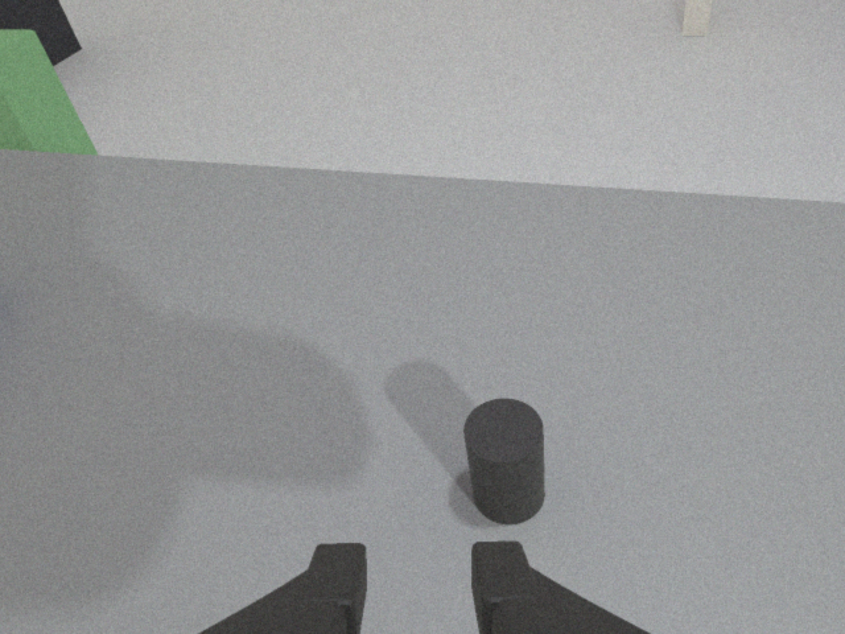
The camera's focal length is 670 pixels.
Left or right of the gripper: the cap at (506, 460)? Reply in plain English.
To bring the tool in line with the cap at (506, 460), nudge it right.
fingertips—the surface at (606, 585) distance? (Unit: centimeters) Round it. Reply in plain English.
The gap between the jaw tips and the surface at (606, 585) is about 7 centimeters.
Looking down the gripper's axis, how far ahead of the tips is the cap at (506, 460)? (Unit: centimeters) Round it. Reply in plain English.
In the gripper's forward direction, the gap from the tips to the cap at (506, 460) measures 5 centimeters.
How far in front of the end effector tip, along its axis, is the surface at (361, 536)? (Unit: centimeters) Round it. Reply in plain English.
The along-axis distance from the fingertips to the surface at (361, 536) works out to 7 centimeters.
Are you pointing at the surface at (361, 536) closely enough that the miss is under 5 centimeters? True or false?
True.
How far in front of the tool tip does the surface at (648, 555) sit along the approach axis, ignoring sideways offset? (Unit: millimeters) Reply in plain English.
Moving straight along its axis, the tool tip reaches the level of the surface at (648, 555) after 53 millimeters.
